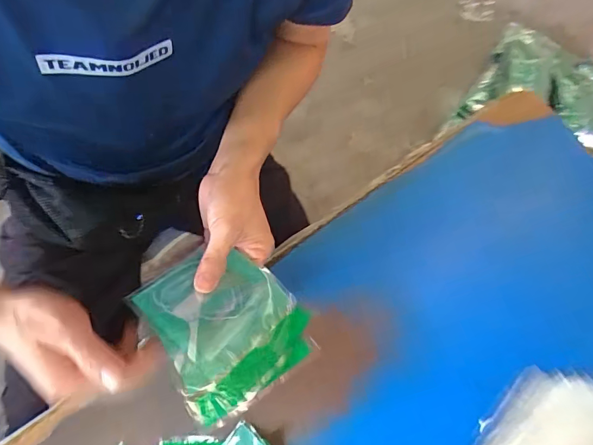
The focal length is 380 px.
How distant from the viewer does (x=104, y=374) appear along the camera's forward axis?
0.275m

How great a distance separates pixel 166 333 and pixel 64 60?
0.689ft

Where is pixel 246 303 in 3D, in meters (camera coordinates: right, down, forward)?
(-0.045, 0.073, 0.342)

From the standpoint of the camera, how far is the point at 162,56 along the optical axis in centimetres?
27.9

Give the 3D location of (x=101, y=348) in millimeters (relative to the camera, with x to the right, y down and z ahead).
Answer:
(-145, 94, 284)

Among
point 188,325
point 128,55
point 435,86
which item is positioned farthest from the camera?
point 435,86

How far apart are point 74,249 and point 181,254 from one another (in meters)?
0.239

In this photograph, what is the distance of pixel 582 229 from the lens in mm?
473

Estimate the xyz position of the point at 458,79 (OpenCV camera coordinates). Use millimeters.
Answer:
(575, -509, 1353)

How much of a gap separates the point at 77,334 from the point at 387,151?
1.078 m

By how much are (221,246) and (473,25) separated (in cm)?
152.0

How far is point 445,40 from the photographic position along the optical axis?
1.455 m

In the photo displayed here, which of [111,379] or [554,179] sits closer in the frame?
[111,379]

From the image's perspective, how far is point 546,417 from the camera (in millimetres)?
383

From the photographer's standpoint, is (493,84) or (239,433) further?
(493,84)

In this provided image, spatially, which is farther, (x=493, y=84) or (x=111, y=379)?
(x=493, y=84)

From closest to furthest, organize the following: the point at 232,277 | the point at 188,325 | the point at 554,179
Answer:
1. the point at 188,325
2. the point at 232,277
3. the point at 554,179

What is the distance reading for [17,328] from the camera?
0.286m

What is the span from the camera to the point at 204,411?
0.941 feet

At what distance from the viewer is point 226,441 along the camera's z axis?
1.267ft

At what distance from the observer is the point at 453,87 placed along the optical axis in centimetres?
135.3

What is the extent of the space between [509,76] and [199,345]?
132.8cm
